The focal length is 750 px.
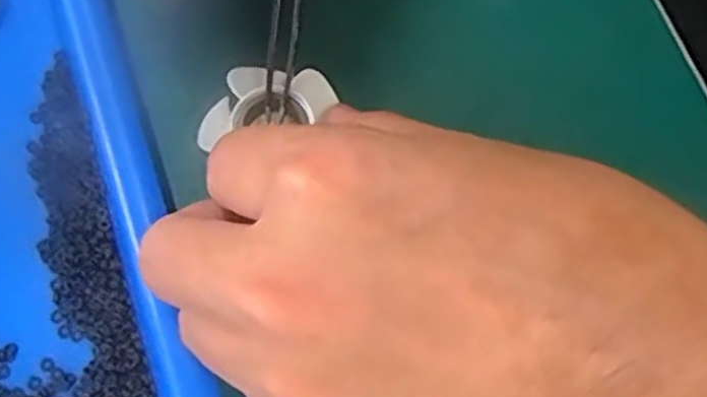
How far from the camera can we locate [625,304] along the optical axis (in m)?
0.14

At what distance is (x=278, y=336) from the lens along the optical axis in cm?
14.7

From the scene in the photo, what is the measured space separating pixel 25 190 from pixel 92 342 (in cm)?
5.3

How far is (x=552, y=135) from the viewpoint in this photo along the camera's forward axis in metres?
0.25

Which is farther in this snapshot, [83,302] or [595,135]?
[595,135]

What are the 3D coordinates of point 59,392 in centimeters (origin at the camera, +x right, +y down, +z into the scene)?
(-8.5, 5.6, 21.7)

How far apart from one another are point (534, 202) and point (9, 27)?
7.63 inches

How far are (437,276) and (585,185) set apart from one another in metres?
0.04

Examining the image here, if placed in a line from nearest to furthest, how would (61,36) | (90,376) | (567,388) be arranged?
1. (567,388)
2. (90,376)
3. (61,36)

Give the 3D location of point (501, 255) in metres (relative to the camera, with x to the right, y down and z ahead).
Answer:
(0.027, 0.010, 0.139)

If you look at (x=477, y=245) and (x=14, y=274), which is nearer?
(x=477, y=245)

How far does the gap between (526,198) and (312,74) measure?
108mm

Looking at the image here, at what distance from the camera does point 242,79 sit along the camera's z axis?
23.3 cm

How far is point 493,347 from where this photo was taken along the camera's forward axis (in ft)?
0.45

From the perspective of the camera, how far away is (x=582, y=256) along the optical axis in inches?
5.44

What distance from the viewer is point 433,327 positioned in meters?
0.14

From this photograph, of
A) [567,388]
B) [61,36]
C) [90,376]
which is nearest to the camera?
[567,388]

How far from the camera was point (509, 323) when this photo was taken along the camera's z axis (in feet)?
0.45

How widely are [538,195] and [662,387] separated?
1.55 inches

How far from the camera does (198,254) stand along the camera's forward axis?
163 millimetres

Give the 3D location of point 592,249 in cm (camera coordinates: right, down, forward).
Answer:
(4.3, 0.9, 13.9)

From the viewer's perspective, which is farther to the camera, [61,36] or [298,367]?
[61,36]
